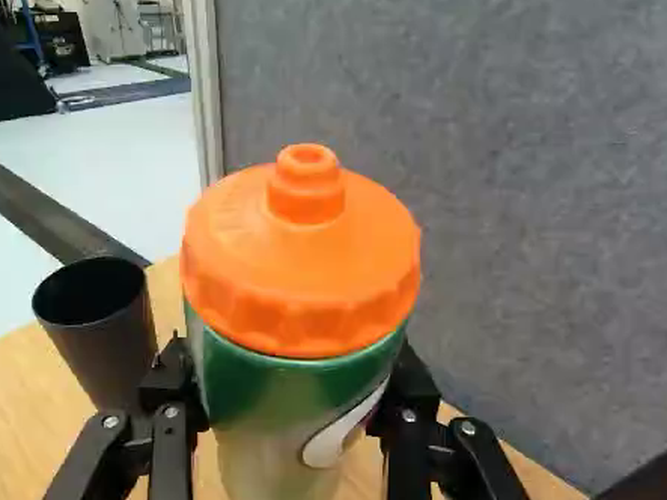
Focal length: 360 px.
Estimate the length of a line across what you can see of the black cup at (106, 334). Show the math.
Actual size: about 8.0 cm
Edges: (67, 360), (150, 306)
Size in pixels = sqrt((150 - 67)^2 + (360 - 306)^2) = 99 px
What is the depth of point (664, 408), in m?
0.294
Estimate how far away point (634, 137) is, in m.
0.241
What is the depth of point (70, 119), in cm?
332.4
